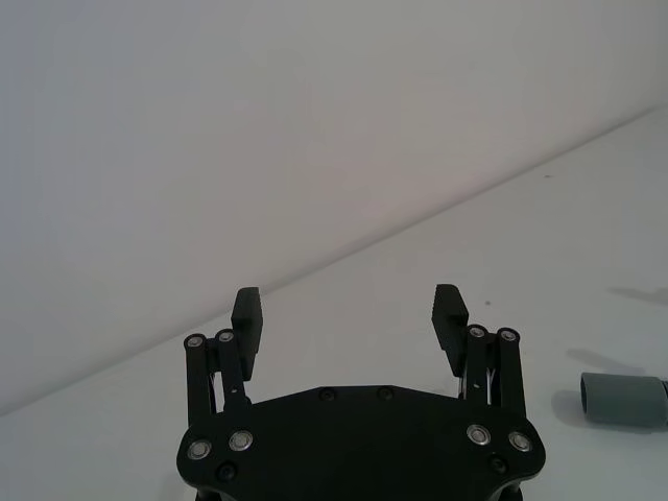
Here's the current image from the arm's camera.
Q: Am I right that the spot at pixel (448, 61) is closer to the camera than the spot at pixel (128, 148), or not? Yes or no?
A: no
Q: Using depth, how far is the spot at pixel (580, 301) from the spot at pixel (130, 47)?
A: 40.8 centimeters
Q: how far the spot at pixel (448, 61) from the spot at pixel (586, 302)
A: 27.5 centimeters
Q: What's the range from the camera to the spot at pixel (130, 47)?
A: 31.7 centimeters
